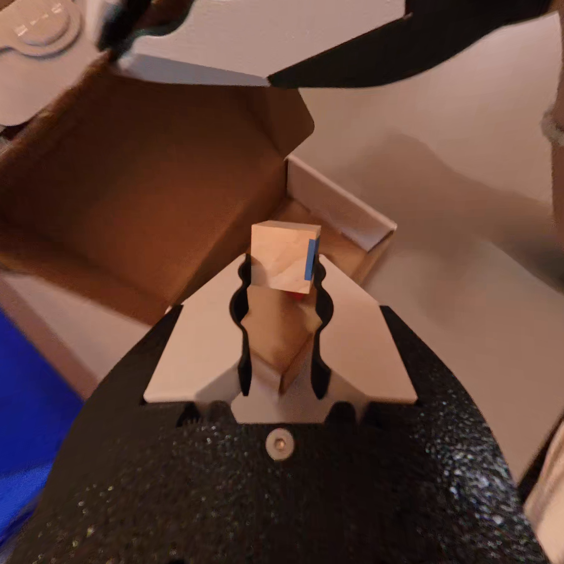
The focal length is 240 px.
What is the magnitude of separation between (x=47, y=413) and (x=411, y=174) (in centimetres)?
37.9

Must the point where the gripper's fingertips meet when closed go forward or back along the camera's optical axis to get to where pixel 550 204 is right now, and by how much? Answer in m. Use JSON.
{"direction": "forward", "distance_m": 0.084}

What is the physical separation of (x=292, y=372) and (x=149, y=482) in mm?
152

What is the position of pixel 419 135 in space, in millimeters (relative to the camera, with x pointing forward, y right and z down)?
(252, 146, -156)

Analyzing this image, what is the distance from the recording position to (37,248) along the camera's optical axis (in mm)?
112

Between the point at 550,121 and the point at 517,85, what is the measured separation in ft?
0.686

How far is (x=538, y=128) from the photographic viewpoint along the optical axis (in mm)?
250

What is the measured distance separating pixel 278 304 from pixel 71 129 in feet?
0.572

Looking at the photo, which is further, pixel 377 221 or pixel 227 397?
pixel 377 221

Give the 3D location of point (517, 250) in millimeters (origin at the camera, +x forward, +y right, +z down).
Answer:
(230, 229, -31)

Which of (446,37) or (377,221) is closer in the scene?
(446,37)

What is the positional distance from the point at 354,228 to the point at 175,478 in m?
0.208

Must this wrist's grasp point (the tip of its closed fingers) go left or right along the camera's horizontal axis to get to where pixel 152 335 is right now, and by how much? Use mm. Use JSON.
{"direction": "left", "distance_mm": 44}

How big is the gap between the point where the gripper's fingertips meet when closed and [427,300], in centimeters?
15.8

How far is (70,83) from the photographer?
0.265m

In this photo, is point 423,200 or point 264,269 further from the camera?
point 423,200

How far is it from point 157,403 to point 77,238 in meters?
0.120

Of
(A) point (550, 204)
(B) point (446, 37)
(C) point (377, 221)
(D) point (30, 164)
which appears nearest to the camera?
(B) point (446, 37)

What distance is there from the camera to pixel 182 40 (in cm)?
7.2

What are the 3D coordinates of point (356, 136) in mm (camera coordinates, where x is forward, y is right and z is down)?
(253, 80, -155)

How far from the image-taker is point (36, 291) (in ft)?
0.757

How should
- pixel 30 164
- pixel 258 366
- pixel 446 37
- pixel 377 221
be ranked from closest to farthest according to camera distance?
1. pixel 446 37
2. pixel 30 164
3. pixel 377 221
4. pixel 258 366

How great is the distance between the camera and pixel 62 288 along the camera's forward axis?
0.346 ft

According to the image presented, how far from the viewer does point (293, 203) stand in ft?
0.791

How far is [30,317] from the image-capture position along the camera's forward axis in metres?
0.227

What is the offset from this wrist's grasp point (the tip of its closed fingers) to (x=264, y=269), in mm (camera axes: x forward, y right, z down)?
(-7, -11, 7)

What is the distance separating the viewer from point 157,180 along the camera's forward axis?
14.6cm
